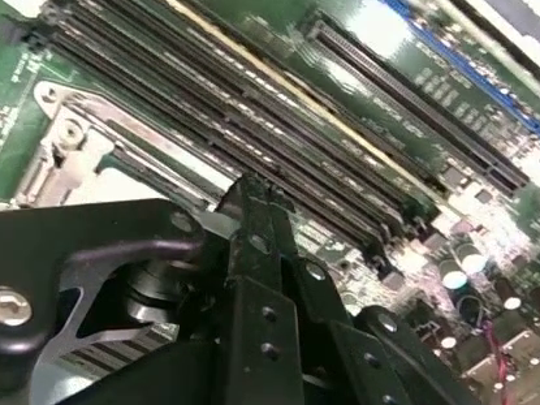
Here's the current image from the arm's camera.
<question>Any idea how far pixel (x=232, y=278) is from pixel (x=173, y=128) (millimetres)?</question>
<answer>88</answer>
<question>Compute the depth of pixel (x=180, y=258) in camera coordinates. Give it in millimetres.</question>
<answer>104</answer>
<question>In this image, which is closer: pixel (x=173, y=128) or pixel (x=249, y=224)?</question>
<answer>pixel (x=249, y=224)</answer>
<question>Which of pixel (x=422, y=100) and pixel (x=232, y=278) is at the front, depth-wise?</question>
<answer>pixel (x=232, y=278)</answer>
